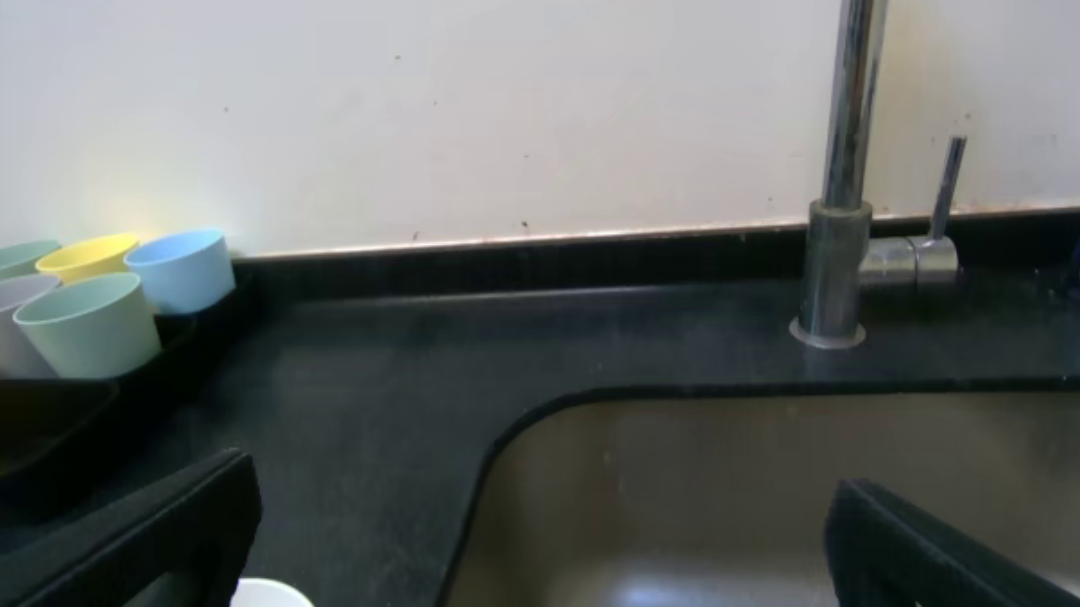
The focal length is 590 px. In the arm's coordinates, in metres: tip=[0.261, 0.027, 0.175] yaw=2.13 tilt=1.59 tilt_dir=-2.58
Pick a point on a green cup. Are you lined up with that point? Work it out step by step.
Green cup: at (85, 323)
Going straight down, the gripper lands: below the picture
Offset right in the picture ≈ -0.321 m
Offset up in the picture ≈ 0.248 m
Picture right, in the arm's axes = (cos(yaw), sin(yaw)) = (cos(2.13), sin(2.13)) = (-0.531, 0.848)
Picture up, in the arm's axes = (-sin(yaw), cos(yaw)) = (-0.848, -0.531)
Move = offset right × picture right + offset up × picture up = -0.321 × (-0.531, 0.848) + 0.248 × (-0.848, -0.531) = (-0.040, -0.404) m
Target = tip + move = (0.261, 0.027) + (-0.040, -0.404) = (0.221, -0.377) m
Length of the move = √((-0.040)² + (-0.404)²) = 0.406 m
Lined up (within 0.02 m)? 0.406 ≥ 0.02, so no
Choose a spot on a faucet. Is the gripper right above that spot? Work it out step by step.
Faucet: at (853, 260)
Going straight down, the gripper lands: below the picture
Offset right in the picture ≈ 0.175 m
Offset up in the picture ≈ 0.265 m
Picture right, in the arm's axes = (cos(yaw), sin(yaw)) = (cos(2.13), sin(2.13)) = (-0.531, 0.848)
Picture up, in the arm's axes = (-sin(yaw), cos(yaw)) = (-0.848, -0.531)
Move = offset right × picture right + offset up × picture up = 0.175 × (-0.531, 0.848) + 0.265 × (-0.848, -0.531) = (-0.318, 0.008) m
Target = tip + move = (0.261, 0.027) + (-0.318, 0.008) = (-0.057, 0.035) m
Length of the move = √((-0.318)² + 0.008²) = 0.318 m
Lined up (within 0.02 m)? 0.318 ≥ 0.02, so no
